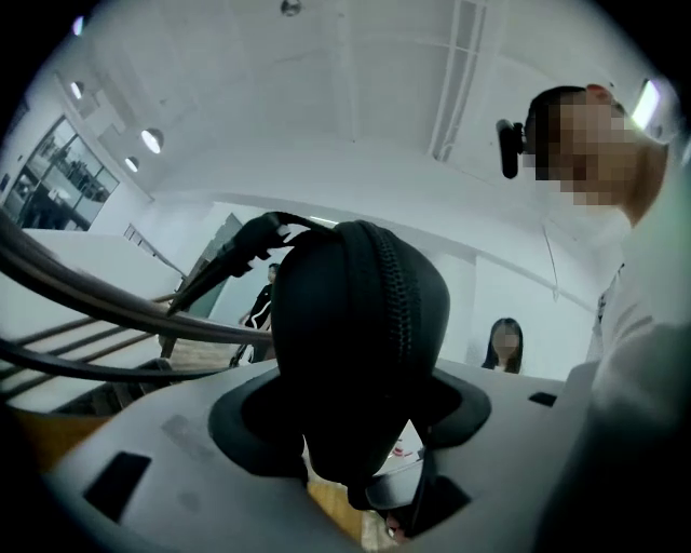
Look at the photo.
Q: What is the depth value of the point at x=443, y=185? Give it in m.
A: about 1.435 m
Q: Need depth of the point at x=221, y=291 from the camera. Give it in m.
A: about 2.850 m
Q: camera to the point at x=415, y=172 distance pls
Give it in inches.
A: about 60.3 in
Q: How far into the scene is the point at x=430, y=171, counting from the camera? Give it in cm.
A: about 152.6 cm
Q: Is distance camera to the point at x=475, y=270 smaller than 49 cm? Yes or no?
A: no
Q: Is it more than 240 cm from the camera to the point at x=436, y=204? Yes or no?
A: no
